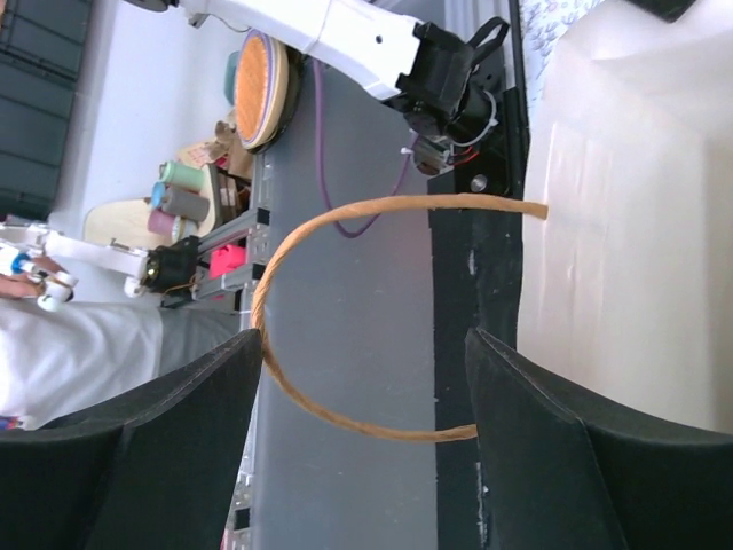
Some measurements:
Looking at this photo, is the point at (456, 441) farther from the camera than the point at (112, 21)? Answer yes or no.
no

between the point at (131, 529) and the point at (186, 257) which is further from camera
the point at (186, 257)

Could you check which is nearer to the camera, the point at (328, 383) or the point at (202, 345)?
the point at (328, 383)

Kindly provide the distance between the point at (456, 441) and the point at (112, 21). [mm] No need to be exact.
2549 mm

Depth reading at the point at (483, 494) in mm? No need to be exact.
441 mm

